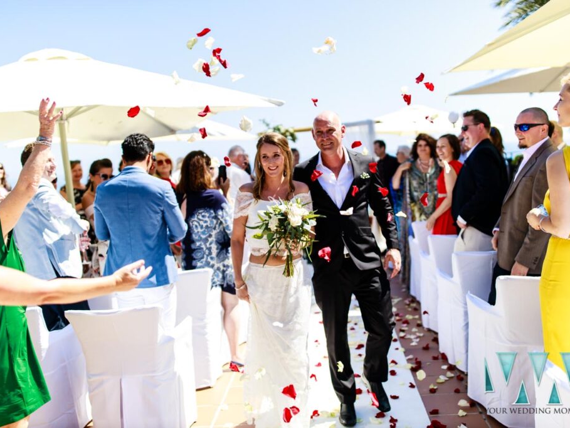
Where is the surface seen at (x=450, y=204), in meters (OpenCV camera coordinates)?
(1.84, -0.11, 5.60)

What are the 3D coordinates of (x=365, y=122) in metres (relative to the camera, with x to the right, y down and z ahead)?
(2.49, -2.81, 15.51)

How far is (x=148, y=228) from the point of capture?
378 cm

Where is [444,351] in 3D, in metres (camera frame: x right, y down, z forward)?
(1.52, 1.31, 4.81)

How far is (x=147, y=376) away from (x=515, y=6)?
12784 millimetres

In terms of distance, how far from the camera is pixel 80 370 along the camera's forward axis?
3743mm

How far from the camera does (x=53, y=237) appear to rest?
3801 mm

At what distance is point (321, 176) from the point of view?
361 cm

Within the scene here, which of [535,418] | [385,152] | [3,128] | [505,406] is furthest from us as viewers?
[385,152]

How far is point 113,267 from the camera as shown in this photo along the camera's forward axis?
3.86m

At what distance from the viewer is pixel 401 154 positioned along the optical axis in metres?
9.52

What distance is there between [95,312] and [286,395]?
1.35 m

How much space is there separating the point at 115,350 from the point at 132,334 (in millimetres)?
187

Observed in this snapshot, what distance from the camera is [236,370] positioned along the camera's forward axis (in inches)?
188

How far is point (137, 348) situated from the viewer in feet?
10.9

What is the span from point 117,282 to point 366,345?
238 centimetres

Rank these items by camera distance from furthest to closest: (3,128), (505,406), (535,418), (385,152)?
(385,152), (3,128), (505,406), (535,418)

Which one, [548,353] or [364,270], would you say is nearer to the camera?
[548,353]

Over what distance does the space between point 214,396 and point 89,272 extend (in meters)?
2.96

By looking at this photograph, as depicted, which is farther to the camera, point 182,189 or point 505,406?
point 182,189

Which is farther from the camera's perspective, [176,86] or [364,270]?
[176,86]

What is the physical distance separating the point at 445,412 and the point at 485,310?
0.82 metres

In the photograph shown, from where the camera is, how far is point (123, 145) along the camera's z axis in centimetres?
381
